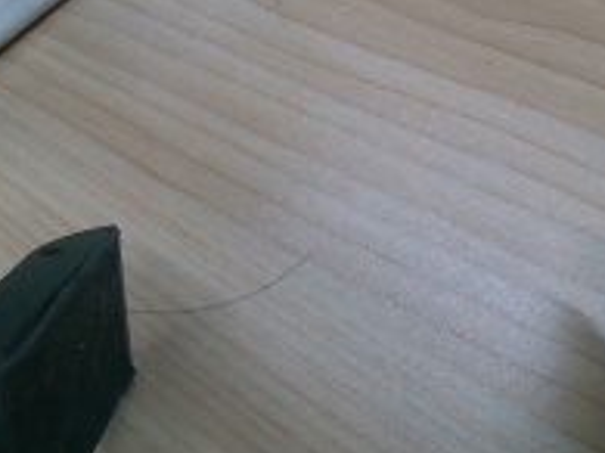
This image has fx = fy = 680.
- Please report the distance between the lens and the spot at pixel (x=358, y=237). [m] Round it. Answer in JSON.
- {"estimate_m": 0.12}
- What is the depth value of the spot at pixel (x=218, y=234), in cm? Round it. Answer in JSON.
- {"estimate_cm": 12}
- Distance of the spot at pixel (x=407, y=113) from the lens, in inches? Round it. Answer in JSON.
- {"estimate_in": 5}
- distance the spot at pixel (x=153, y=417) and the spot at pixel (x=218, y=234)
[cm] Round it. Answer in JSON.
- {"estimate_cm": 3}
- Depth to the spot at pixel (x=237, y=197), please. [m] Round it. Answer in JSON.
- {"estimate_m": 0.12}
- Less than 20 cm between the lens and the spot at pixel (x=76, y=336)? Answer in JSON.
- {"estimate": true}
